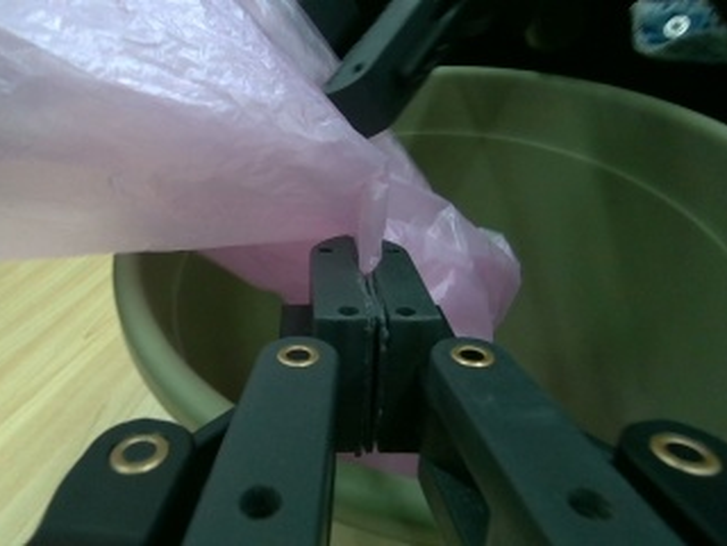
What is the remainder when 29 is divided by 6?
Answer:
The remainder is 5.
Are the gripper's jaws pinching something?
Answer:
Yes, the jaws are closed on some thin material.
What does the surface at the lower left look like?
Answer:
It is a pale, yellowish surface with a light wood grain.
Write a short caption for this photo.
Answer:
A black robot gripper holds a pink plastic bag over a round green container.
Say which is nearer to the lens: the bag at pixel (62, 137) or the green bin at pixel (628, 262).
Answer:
The bag
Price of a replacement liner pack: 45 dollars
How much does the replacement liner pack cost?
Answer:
The replacement liner pack costs 45 dollars.
